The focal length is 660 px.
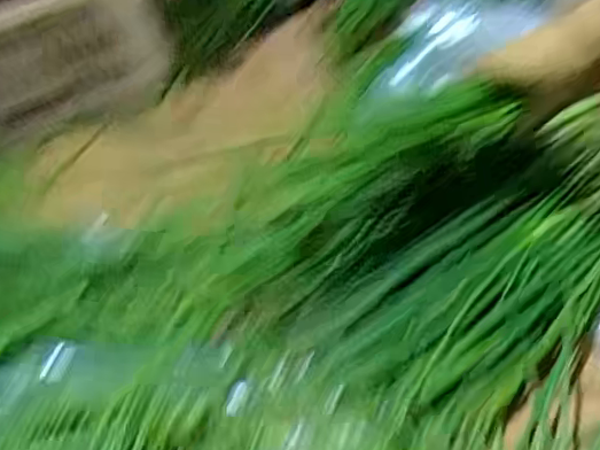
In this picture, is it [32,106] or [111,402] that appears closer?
[111,402]

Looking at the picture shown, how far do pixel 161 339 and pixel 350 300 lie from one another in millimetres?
192

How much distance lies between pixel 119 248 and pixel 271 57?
446mm

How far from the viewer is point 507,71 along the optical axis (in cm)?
55.2

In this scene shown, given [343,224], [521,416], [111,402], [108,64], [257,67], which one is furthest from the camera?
[257,67]

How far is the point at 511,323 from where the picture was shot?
0.582m

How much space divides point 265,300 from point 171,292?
0.109 m

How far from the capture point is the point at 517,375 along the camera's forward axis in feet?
1.852

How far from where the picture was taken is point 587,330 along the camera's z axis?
1.873 feet

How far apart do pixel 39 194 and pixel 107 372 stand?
516 millimetres

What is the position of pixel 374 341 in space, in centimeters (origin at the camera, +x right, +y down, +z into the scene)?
(6.7, 10.4, 59.4)

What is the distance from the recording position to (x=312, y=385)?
1.944 ft

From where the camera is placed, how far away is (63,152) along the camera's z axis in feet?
3.538

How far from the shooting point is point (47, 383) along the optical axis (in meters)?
0.621

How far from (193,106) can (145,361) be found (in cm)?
50.7

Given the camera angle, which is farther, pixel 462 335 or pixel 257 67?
pixel 257 67

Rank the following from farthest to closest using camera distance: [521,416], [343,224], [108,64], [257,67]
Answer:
[257,67] → [108,64] → [343,224] → [521,416]

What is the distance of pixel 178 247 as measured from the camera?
748 mm

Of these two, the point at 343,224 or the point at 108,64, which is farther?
the point at 108,64

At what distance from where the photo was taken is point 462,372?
566 mm

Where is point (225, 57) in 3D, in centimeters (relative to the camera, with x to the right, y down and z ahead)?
(-11.0, -25.2, 101.6)

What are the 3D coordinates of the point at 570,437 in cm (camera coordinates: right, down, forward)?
(22.3, 17.6, 53.3)

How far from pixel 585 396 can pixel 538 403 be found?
41 millimetres
